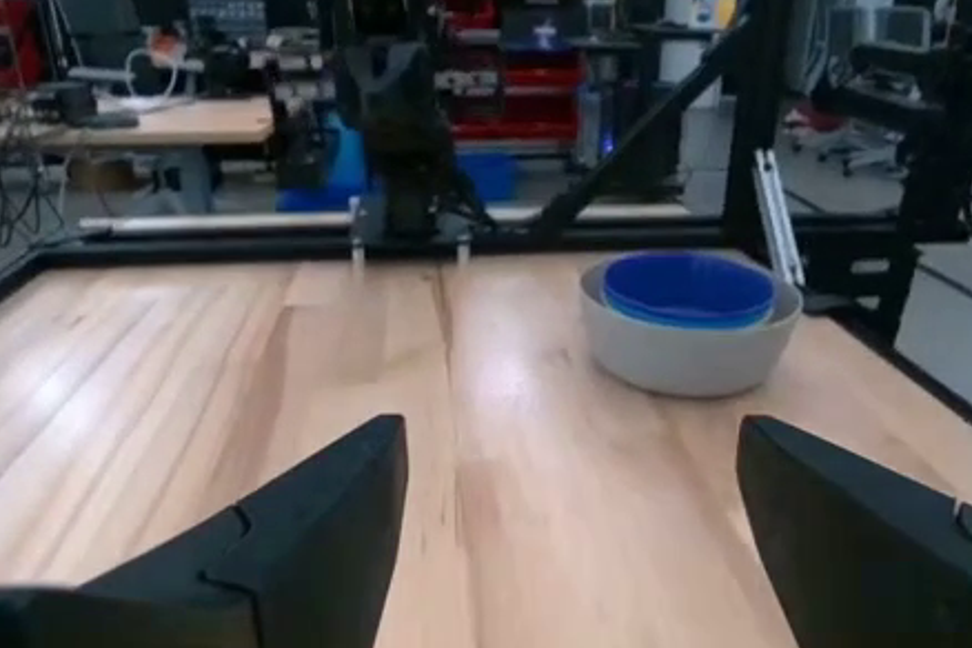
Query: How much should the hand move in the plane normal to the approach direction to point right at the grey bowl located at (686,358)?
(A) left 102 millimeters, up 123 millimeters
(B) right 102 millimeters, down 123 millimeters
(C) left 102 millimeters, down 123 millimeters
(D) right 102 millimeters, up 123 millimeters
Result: B
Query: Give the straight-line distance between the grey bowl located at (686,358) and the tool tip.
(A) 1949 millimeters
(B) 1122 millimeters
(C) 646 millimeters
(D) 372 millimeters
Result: D
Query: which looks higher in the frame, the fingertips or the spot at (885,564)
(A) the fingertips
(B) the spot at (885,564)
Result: A
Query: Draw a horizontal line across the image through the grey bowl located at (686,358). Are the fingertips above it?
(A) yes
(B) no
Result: B
